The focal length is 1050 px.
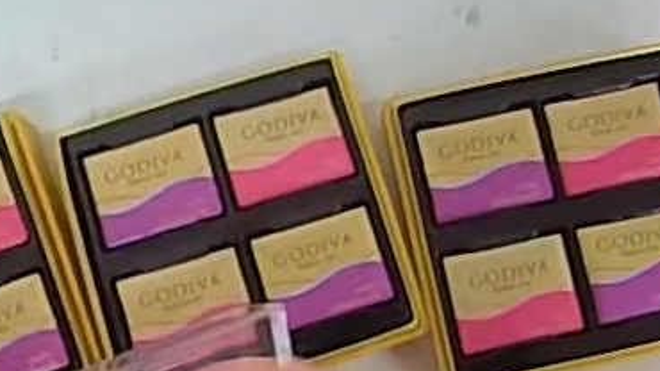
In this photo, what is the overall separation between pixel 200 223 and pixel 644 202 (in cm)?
14.2

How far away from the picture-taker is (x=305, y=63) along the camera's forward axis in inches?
13.50

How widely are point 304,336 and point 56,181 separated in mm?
93

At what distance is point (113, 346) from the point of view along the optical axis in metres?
0.329

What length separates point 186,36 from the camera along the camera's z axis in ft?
1.236

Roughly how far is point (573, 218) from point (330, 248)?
0.078m

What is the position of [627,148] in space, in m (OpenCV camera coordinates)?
(0.096, -0.012, 0.334)

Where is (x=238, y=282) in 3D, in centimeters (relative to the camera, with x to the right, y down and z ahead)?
(-2.9, 3.1, 33.1)

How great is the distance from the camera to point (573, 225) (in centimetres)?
32.8

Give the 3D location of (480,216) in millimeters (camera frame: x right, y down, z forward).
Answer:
(48, 10, 331)

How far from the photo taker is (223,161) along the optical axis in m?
0.337

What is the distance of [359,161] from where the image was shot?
0.337 meters

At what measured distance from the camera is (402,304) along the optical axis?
1.078 ft

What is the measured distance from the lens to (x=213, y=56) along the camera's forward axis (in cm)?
37.5

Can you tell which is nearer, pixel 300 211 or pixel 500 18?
pixel 300 211

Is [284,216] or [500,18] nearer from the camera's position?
[284,216]

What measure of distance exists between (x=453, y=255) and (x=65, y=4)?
0.550 ft

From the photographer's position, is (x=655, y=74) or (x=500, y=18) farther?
(x=500, y=18)

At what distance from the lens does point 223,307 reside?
330 mm

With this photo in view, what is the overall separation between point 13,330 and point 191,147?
7.9cm

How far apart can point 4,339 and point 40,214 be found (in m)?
0.040
